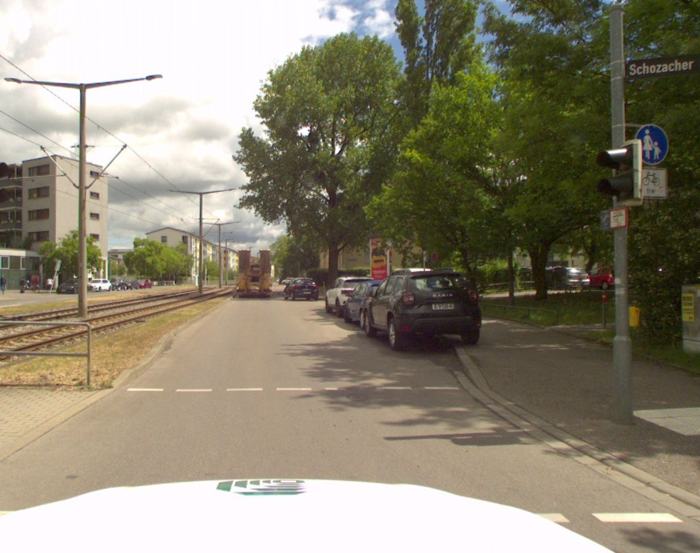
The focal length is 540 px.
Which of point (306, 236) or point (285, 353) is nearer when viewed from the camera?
point (285, 353)

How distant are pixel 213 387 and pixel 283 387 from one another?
3.23 ft

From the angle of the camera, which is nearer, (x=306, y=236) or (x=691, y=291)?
(x=691, y=291)

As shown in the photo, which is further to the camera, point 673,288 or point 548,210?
point 548,210

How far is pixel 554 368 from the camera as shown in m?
8.83

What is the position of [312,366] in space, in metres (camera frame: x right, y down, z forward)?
(-0.73, 1.55, 9.45)

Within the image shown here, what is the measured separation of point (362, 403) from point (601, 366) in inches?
165

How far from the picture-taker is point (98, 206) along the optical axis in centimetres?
6796

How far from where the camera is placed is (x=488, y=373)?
862 centimetres

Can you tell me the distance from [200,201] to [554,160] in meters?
43.7

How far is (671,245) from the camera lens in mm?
9572

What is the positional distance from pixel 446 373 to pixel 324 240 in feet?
123

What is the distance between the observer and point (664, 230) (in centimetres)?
963

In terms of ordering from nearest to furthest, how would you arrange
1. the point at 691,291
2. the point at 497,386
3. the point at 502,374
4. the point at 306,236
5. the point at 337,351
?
the point at 497,386 → the point at 502,374 → the point at 691,291 → the point at 337,351 → the point at 306,236

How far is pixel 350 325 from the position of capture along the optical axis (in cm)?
1743

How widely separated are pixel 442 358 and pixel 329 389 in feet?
12.0

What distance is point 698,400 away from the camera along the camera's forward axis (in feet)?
22.4

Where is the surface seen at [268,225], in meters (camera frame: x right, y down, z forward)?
(-6.89, -4.09, 43.34)

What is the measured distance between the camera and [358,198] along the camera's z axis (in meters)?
41.1

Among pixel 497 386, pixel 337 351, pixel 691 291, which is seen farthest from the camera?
pixel 337 351

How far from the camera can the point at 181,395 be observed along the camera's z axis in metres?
7.09

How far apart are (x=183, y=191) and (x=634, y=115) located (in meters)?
45.5

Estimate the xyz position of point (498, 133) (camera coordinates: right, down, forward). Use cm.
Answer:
(274, -273, 1114)
